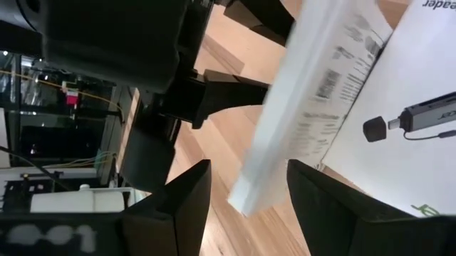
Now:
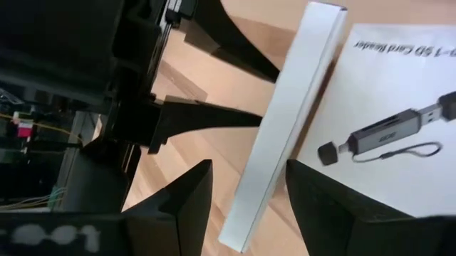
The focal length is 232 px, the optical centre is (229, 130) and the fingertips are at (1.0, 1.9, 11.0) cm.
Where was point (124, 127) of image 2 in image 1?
[171, 104]
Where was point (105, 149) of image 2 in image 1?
[154, 122]
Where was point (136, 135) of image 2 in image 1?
[182, 111]
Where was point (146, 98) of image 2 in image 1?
[189, 75]
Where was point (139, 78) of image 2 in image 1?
[184, 57]
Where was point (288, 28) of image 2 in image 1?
out of view
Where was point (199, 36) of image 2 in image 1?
[240, 11]
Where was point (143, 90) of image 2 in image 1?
[187, 68]
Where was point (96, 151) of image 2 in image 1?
[146, 124]
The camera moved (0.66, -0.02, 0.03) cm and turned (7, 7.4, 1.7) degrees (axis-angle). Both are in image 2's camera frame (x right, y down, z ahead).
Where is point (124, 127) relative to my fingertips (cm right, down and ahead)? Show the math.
Same point in image 1: (171, 104)
Lens distortion: small
Without the rotation = (171, 104) rotated by (-7, -7.4, -1.7) degrees = (138, 134)
Shift in x = 138 − 124 = 14 px
Pixels from centre = 138 − 229 = -91 px
Depth = (focal length × move right − pixels from centre × move ahead) ÷ shift = (232 × 0.66 − (-91) × 0.03) ÷ 14 = (153.12 − (-2.73)) ÷ 14 = 155.85 ÷ 14 = 11.1 cm
Right of the camera = (x − centre x) × depth ÷ focal length = (124 − 229) × 11.1 ÷ 232 = -5.0 cm
Down from the camera = (y − centre y) × depth ÷ focal length = (127 − 130) × 11.1 ÷ 232 = -0.1 cm
Offset = (right, down, depth) − fingertips = (-5.0, -0.1, 11.1) − (1.0, 1.9, 11.0) = (-6.0, -2.0, 0.1) cm
If I closed now, would that point be between the fingertips? no
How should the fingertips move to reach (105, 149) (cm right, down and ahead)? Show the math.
Same point in image 1: (154, 122)
Lens distortion: small
Without the rotation = (154, 122) rotated by (-7, -7.4, -1.7) degrees = (119, 154)
Shift in x = 119 − 105 = 14 px
Pixels from centre = 119 − 229 = -110 px
Depth = (focal length × move right − pixels from centre × move ahead) ÷ shift = (232 × 0.66 − (-110) × 0.03) ÷ 14 = (153.12 − (-3.3)) ÷ 14 = 156.42 ÷ 14 = 11.2 cm
Right of the camera = (x − centre x) × depth ÷ focal length = (105 − 229) × 11.2 ÷ 232 = -6.0 cm
Down from the camera = (y − centre y) × depth ÷ focal length = (149 − 130) × 11.2 ÷ 232 = 0.9 cm
Offset = (right, down, depth) − fingertips = (-6.0, 0.9, 11.2) − (1.0, 1.9, 11.0) = (-7.0, -1.0, 0.2) cm
If I closed now, would that point be between the fingertips? no
